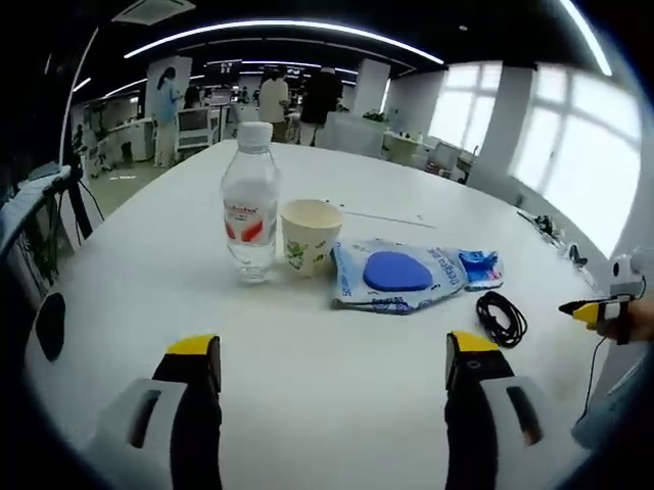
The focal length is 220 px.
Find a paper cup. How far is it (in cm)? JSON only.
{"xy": [309, 237], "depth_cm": 22.7}
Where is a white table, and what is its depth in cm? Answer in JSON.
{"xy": [308, 408], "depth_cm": 14.3}
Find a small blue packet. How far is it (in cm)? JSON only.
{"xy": [477, 267], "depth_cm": 34.4}
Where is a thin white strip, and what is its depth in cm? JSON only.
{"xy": [382, 217], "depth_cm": 45.1}
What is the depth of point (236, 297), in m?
0.223
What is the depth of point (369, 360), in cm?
19.3
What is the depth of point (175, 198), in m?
0.364
